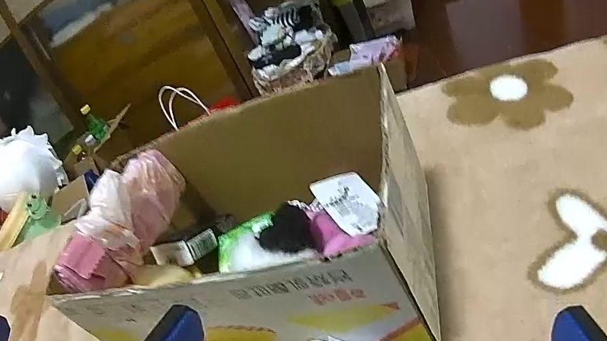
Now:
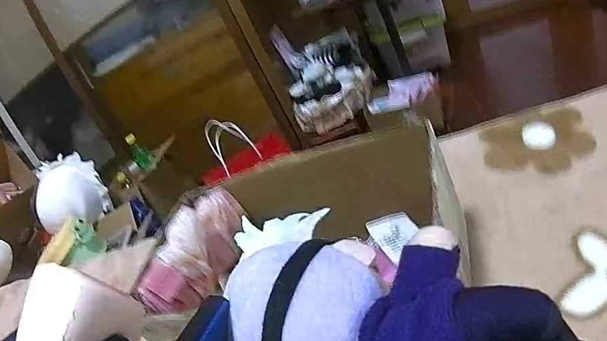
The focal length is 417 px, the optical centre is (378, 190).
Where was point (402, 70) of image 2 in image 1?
[365, 34]
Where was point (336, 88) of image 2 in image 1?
[296, 51]
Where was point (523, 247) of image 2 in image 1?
[493, 210]
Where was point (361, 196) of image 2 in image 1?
[305, 153]
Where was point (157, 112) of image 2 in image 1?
[114, 82]
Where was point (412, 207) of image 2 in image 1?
[363, 166]
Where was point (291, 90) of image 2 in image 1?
[249, 54]
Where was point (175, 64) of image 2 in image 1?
[132, 31]
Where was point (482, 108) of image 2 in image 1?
[446, 70]
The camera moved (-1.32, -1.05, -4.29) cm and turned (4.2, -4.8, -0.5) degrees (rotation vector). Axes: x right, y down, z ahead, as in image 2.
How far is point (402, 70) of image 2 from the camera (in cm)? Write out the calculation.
Same point in image 1: (365, 34)
Lens distortion: too large to triangulate
Depth: about 139.8 cm
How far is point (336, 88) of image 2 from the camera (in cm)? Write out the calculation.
Same point in image 1: (296, 51)
Lens distortion: too large to triangulate
Depth: about 129.0 cm
